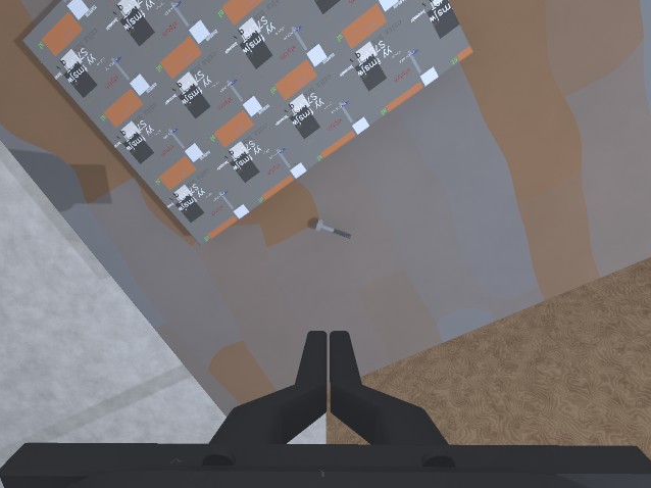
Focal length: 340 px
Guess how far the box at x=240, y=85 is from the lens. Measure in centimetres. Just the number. 22.5
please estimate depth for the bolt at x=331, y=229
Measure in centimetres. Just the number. 27.8
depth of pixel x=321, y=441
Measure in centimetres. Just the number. 123.0
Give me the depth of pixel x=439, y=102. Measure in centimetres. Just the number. 25.1
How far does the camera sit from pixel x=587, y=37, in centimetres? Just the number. 23.5
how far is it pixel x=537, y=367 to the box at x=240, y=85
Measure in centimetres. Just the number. 54.3
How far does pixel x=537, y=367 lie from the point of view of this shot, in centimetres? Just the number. 50.4
